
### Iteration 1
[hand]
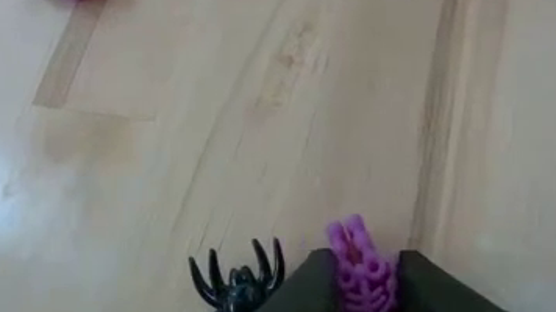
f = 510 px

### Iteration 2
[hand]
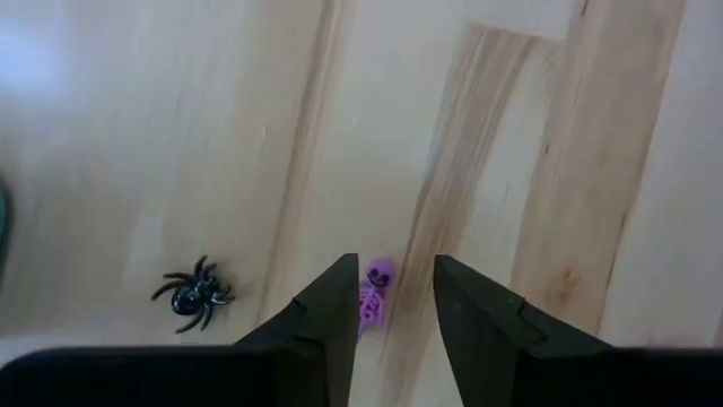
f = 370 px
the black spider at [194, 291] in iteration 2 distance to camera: 15.4 centimetres.
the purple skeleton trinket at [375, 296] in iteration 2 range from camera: 15.2 centimetres.
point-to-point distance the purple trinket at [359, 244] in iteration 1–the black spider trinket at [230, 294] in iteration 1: 3.2 centimetres.
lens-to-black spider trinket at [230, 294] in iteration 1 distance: 11.4 centimetres.
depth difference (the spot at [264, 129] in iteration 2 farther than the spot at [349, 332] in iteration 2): 7.2 centimetres.
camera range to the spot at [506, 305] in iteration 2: 7.3 centimetres.
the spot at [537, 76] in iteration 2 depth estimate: 14.7 centimetres.
